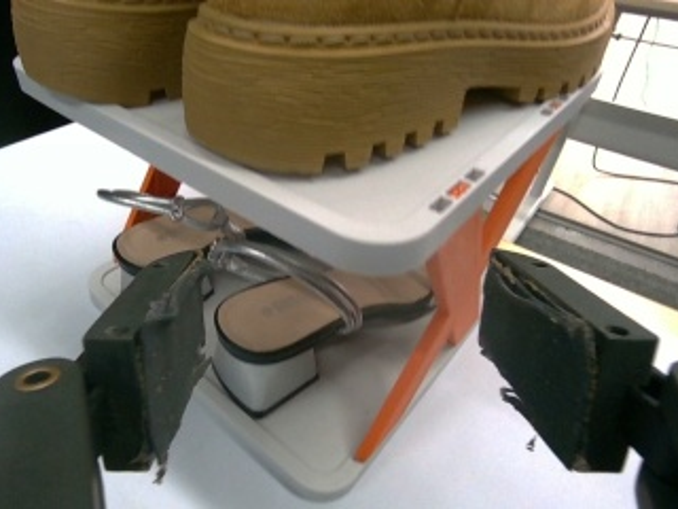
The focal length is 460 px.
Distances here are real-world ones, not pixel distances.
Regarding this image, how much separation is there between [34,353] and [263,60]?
26.3cm

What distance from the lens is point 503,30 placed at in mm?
183

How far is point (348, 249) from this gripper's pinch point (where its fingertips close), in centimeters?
2.2

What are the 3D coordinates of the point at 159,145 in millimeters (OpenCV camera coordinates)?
(-67, -41, 168)

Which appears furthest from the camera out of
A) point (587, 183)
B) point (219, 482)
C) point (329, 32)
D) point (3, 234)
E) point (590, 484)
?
point (587, 183)

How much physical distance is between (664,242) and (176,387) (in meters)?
1.893

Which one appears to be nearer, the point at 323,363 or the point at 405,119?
the point at 405,119

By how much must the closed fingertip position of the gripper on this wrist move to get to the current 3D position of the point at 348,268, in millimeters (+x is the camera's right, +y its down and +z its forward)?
(2, -2, 23)

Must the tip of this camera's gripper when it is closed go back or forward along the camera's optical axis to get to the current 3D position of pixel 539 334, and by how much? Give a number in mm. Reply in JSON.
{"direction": "back", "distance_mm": 30}

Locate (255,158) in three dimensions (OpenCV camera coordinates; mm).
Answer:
(-28, -32, 152)

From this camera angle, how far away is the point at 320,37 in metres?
0.139

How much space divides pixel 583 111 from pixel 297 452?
5.314ft

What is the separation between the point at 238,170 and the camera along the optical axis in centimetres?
15.6

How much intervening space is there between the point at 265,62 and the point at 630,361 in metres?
0.120

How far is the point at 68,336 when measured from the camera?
11.86 inches

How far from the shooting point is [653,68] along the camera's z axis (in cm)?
144.4

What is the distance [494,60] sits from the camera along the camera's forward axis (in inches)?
7.35

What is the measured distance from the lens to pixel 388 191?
0.154m

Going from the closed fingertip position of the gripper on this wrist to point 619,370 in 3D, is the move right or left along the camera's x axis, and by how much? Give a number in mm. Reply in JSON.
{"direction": "right", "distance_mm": 41}

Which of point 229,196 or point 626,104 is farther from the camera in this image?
point 626,104

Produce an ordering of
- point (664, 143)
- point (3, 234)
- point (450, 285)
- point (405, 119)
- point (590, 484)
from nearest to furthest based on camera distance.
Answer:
1. point (405, 119)
2. point (450, 285)
3. point (590, 484)
4. point (3, 234)
5. point (664, 143)

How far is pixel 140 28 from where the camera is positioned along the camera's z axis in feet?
0.587

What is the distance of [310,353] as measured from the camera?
0.265 metres

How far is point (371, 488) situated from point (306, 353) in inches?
3.15

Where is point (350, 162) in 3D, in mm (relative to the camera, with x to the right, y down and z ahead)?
(4, -32, 160)

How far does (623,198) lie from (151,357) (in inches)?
81.45

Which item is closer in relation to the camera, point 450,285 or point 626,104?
point 450,285
